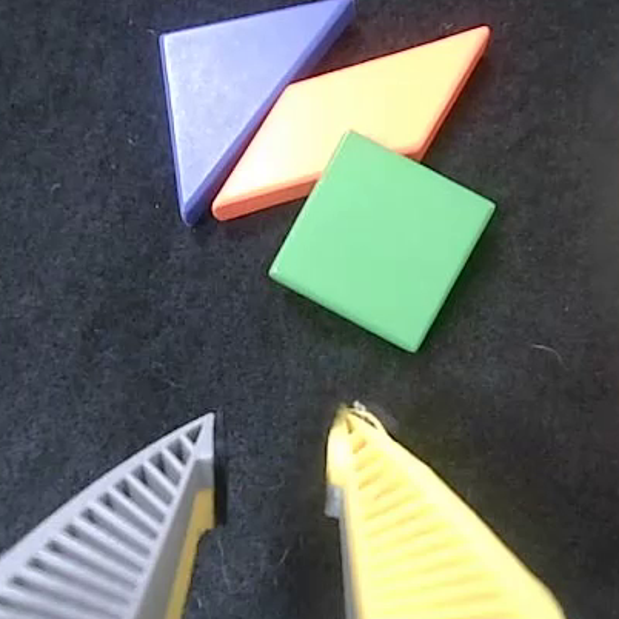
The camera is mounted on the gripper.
[request] Which of the image's two halves, right or left, should you print if you want the part of the matte black cloth at (6, 314) in the print?
[reply] left
[request] On the horizontal interval spanning the centers of the purple triangle and the green square, which end, right or left, is the purple triangle at?
[reply] left
[request] Suppose the purple triangle got nudged directly away from the green square. Would it move to the left or right in the image?
[reply] left
